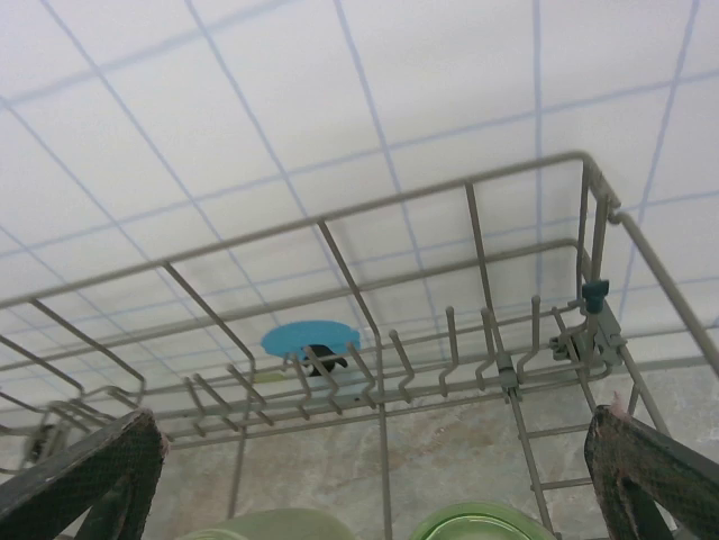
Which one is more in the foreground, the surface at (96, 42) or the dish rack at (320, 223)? The surface at (96, 42) is closer.
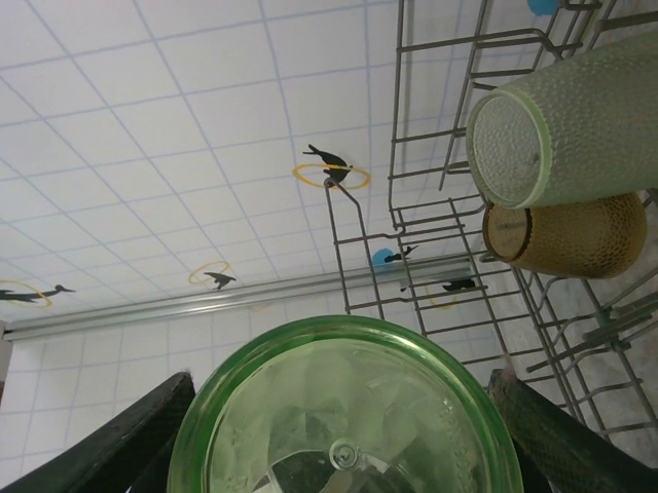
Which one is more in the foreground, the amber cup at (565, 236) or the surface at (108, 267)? The amber cup at (565, 236) is closer.
